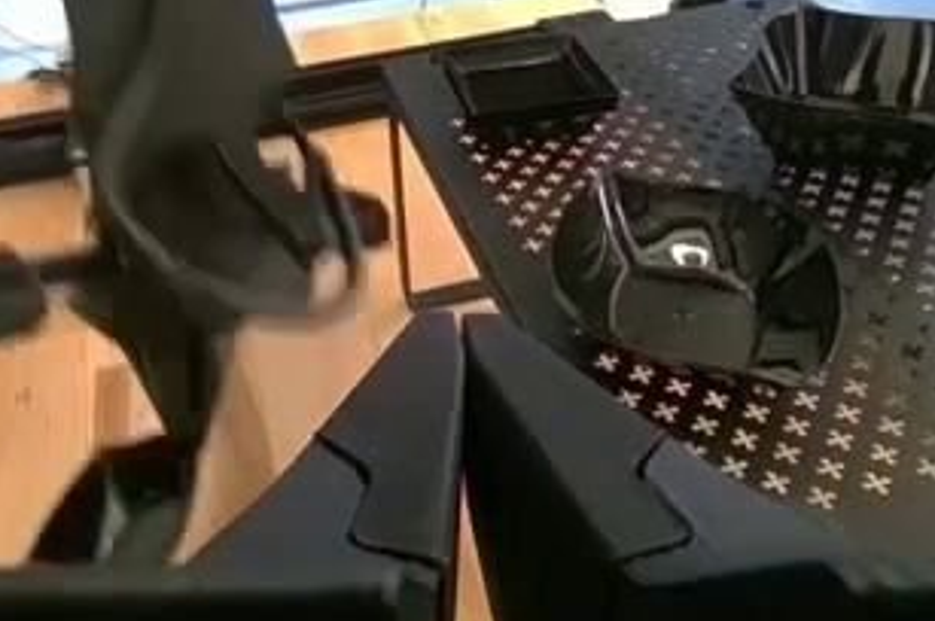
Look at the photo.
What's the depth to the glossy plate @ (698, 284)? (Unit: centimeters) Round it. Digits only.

30

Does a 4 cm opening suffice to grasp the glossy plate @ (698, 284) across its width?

no

